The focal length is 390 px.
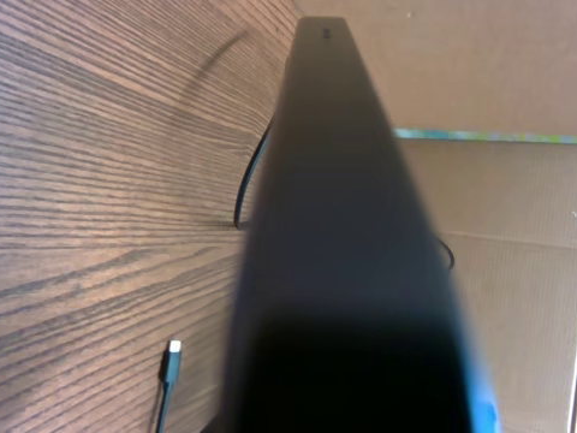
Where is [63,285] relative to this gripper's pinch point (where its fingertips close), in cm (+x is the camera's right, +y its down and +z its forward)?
(-11.6, 0.1, 10.4)

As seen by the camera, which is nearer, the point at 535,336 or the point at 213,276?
the point at 213,276

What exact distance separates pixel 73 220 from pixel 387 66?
49.1cm

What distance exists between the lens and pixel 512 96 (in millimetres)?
597

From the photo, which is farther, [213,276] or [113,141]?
[213,276]

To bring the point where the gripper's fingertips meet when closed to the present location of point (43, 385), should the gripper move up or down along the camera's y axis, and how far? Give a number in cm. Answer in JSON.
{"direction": "down", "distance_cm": 5.0}

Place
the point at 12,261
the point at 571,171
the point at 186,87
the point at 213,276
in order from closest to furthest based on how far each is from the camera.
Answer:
the point at 12,261, the point at 186,87, the point at 213,276, the point at 571,171

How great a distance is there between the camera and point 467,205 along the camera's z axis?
85.7 centimetres

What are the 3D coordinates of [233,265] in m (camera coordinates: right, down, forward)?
(-0.048, 0.043, 0.344)

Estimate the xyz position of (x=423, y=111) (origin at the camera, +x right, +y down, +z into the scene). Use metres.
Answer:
(0.261, -0.203, 0.749)

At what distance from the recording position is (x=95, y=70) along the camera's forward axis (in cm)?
20.4

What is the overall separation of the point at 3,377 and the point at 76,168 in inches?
4.00

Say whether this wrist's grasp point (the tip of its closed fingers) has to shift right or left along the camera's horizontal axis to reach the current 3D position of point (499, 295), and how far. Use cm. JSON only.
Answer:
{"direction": "right", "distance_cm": 44.8}

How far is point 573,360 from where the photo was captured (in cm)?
75.9

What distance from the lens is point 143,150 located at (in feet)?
0.784

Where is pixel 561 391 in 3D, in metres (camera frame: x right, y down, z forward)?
(0.549, 0.351, 0.765)

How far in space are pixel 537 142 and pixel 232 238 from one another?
2.473ft

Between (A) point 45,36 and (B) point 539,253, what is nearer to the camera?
(A) point 45,36

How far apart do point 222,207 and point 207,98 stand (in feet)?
0.285

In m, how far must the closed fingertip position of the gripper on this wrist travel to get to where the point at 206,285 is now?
0.228

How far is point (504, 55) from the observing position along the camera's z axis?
472 mm

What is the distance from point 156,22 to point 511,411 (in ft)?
3.101

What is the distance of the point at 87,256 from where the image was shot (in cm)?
21.0

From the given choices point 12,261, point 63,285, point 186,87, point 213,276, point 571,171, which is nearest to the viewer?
point 12,261

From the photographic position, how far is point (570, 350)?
2.501 ft

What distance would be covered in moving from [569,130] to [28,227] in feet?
2.837

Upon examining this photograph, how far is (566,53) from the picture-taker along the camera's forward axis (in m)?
0.443
